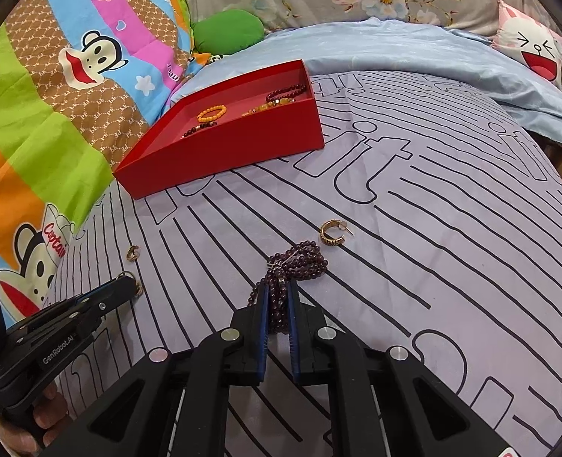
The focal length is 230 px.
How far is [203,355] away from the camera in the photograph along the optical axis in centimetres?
6.4

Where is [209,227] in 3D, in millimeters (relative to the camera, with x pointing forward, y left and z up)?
(184, 58, 1)

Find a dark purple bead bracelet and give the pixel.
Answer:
[296,262]

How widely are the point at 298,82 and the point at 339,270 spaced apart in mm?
354

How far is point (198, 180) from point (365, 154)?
6.60 inches

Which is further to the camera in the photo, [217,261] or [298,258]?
[217,261]

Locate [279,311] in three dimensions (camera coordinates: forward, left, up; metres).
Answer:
(0.117, 0.001, -0.043)

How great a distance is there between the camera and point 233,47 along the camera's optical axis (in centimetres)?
78.5

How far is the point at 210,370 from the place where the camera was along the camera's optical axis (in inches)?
2.29

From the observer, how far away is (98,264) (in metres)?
0.20

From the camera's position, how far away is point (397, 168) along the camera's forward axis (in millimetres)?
165

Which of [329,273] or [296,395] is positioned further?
[329,273]

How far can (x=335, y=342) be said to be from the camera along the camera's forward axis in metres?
0.07

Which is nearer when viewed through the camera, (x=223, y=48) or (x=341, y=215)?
(x=341, y=215)

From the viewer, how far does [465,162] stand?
0.482 feet

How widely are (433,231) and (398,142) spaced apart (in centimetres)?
10.2

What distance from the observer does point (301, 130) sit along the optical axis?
0.19 meters

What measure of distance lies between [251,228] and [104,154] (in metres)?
0.38
